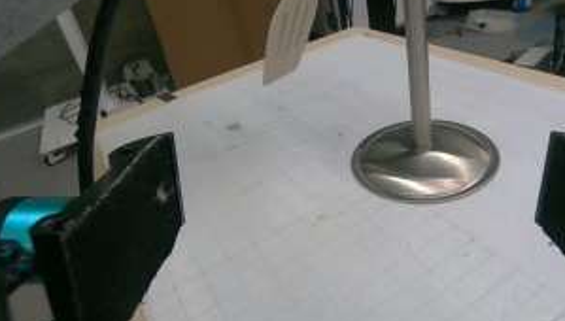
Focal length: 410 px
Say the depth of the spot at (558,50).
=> roughly 1.5 m
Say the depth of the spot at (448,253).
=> roughly 0.3 m
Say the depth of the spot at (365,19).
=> roughly 1.7 m
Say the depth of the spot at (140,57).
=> roughly 2.9 m
